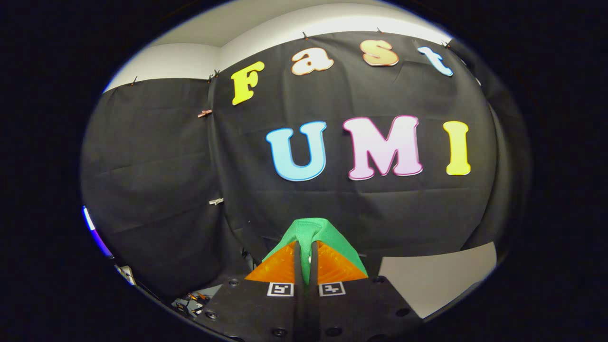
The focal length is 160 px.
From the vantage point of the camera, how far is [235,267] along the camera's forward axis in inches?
42.45

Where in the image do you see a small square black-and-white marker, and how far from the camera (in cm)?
[280,289], 6.2 cm

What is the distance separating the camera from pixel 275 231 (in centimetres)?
94.0

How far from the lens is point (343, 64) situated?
592mm

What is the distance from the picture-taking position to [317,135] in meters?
0.729

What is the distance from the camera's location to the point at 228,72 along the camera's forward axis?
837 mm

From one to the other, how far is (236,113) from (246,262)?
1.394 metres

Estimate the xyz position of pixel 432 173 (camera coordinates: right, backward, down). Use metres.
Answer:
(0.597, -0.567, -0.024)

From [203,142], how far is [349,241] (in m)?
1.243

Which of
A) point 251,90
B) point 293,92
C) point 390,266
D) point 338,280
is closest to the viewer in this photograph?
point 338,280

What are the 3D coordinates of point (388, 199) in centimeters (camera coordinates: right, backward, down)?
(38.7, -67.0, 12.0)

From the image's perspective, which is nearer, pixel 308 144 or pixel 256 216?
pixel 308 144

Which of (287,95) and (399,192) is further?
(287,95)

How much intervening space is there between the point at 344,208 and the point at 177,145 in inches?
45.95

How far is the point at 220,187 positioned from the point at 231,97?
0.753m

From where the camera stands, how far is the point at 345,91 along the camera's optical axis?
0.635 metres

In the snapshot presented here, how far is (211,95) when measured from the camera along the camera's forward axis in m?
0.928

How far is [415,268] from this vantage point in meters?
0.230
